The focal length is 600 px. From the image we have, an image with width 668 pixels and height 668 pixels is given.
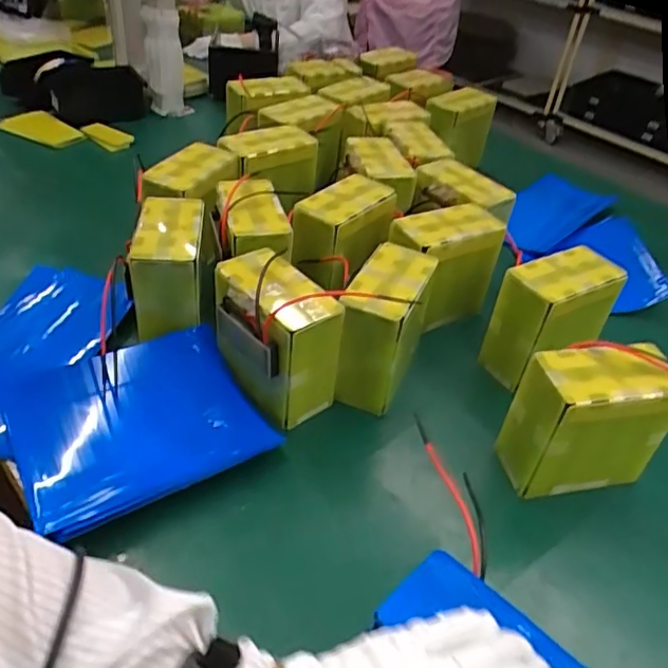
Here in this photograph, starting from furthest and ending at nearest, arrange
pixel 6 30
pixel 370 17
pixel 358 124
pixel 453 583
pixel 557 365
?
pixel 370 17, pixel 6 30, pixel 358 124, pixel 557 365, pixel 453 583

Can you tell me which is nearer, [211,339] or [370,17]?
[211,339]

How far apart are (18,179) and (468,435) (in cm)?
91.7

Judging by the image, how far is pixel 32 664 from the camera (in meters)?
0.287

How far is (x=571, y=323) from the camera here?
2.356 feet

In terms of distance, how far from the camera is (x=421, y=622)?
356mm

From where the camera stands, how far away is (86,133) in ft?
3.781

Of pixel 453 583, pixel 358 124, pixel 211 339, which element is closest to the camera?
pixel 453 583

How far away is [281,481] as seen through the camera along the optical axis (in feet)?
2.076

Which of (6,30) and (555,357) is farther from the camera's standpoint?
(6,30)

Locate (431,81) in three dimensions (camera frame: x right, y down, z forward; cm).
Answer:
(20.7, -53.3, 127.6)

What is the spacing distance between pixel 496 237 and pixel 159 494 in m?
0.524

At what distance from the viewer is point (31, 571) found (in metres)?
0.303

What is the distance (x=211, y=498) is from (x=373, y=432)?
0.194 meters

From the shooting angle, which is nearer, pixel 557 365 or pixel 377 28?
pixel 557 365

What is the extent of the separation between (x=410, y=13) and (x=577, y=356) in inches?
82.24

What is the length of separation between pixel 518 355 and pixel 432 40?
2.063 metres

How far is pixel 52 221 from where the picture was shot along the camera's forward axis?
1.077 m

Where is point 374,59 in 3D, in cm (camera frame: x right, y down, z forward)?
(8.9, -59.9, 131.8)

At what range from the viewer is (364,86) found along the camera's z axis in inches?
47.98

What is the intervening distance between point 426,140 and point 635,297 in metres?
0.418

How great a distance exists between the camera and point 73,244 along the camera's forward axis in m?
1.075

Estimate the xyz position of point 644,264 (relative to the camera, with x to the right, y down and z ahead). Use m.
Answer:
(0.501, -0.112, 0.975)
